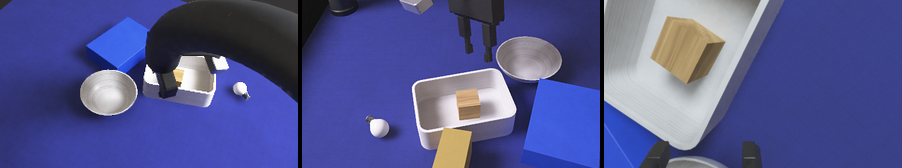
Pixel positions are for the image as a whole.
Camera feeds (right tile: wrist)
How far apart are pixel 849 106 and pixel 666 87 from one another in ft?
0.708

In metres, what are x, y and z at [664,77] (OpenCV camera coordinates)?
(-0.112, -0.008, 0.257)

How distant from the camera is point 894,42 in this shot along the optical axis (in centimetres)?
19.1

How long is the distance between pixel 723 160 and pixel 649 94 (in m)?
0.125

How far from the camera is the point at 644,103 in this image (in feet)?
0.754

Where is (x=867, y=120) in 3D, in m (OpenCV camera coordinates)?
(0.116, 0.037, 0.213)

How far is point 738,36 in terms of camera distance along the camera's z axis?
0.222m

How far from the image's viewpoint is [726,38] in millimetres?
225

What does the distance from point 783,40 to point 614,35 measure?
0.572 feet

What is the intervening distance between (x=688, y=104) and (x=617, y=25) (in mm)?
115

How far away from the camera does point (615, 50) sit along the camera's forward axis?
219 mm

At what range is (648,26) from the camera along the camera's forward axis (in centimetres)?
24.6

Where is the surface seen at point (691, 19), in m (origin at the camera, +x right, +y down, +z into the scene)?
(-0.067, -0.070, 0.224)

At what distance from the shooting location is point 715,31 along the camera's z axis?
22.7 cm

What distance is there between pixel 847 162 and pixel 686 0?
251 mm

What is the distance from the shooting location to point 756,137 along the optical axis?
248 millimetres

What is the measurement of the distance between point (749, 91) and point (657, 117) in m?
0.104

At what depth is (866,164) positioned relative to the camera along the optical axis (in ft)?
0.732
